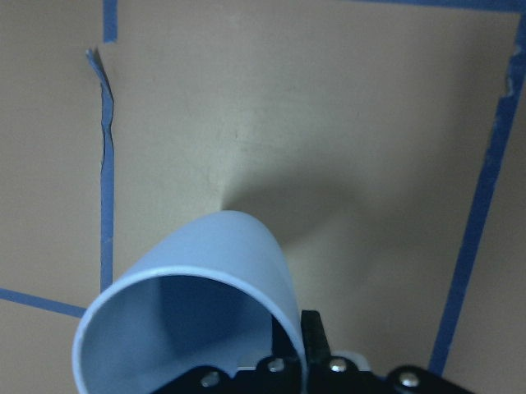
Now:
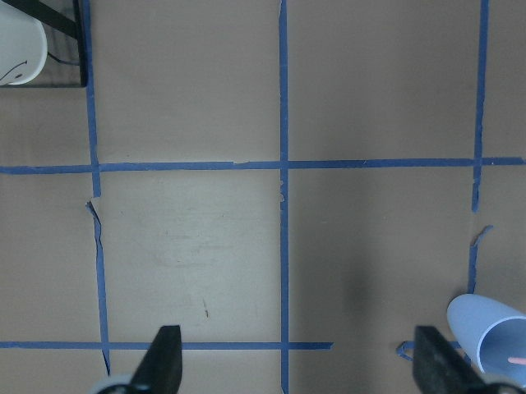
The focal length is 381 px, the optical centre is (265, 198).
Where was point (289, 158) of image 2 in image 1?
out of view
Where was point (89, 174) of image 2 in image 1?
out of view
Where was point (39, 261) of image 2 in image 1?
[9, 155]
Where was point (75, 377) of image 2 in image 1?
[59, 356]
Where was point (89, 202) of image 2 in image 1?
[94, 51]
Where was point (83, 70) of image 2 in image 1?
out of view
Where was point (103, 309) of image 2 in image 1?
[109, 259]
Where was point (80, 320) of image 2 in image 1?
[70, 269]
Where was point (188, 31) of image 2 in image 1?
out of view
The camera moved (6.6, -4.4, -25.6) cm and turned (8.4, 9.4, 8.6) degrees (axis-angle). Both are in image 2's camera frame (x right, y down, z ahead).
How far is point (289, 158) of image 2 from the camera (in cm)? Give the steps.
Match in image 1: out of view, so can't triangulate
Estimated depth ~ 47.7 cm
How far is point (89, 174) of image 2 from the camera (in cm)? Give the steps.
Match in image 1: out of view, so can't triangulate
Estimated depth ~ 48.5 cm
